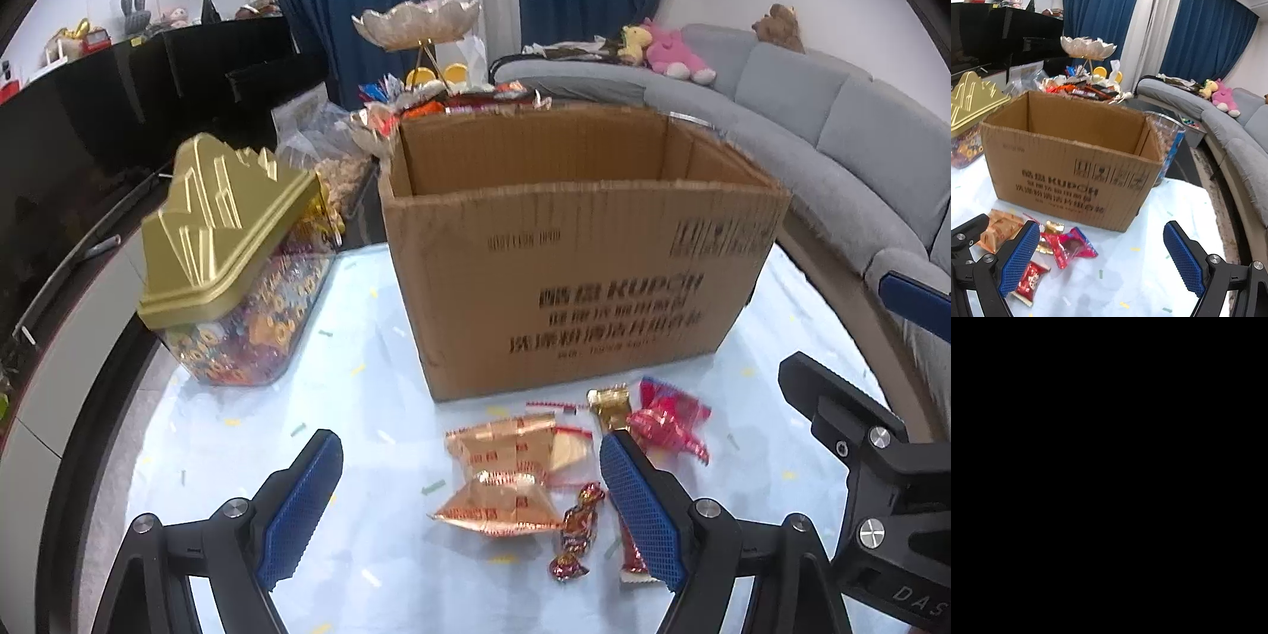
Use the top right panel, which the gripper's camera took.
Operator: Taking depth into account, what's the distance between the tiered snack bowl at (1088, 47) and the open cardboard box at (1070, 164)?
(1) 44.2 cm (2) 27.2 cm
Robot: (1)
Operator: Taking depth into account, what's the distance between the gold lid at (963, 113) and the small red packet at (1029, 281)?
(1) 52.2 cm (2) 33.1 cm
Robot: (2)
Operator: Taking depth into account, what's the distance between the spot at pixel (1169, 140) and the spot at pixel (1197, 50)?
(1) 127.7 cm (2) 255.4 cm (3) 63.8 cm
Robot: (2)
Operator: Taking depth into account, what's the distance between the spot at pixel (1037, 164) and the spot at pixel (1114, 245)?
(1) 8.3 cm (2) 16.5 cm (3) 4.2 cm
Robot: (2)
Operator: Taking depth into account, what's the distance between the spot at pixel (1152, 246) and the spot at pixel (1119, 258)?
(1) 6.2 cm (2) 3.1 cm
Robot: (1)
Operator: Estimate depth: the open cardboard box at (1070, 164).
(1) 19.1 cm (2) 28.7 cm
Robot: (1)
